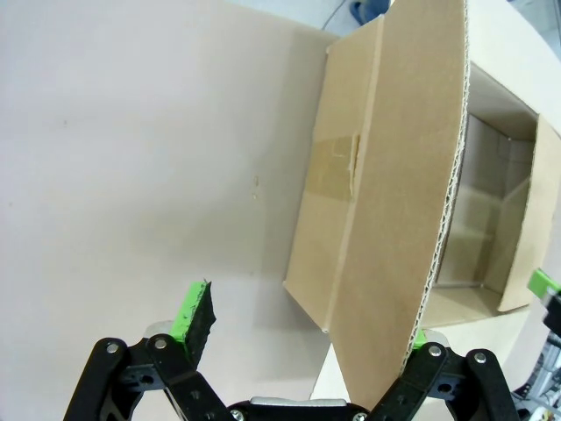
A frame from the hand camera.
The spot at 164,118 is how far from the camera? Answer in mm. Roughly is fine. -> 263 mm
Please determine whether the spot at 351,26 is closer to the camera than the spot at 470,144. -> Yes
How far does the spot at 51,369 lie from the point of view of this shot? Answer in mm. Roughly is fine. -> 259 mm
Find the depth of the spot at 256,230. Answer in mm. Roughly is fine. -> 306 mm
Need depth of the spot at 10,203 from the camera. Answer in mm. Roughly is fine. -> 226 mm
In this picture, how far from the camera is the spot at 219,39? Answer in mm. Roughly is fine. -> 264 mm
The spot at 10,203 to the spot at 164,118, how far? Answer in mm. Roughly is fine. -> 176 mm
